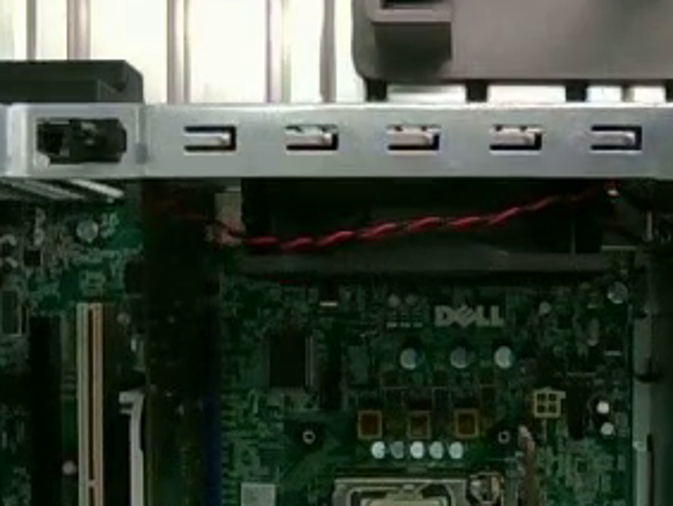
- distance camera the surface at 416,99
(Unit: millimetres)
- 382 mm
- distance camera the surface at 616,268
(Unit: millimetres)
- 353 mm
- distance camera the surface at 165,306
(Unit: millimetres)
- 315 mm
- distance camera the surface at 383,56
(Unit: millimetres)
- 381 mm
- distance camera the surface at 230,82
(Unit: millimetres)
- 391 mm
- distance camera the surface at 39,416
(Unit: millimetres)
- 371 mm
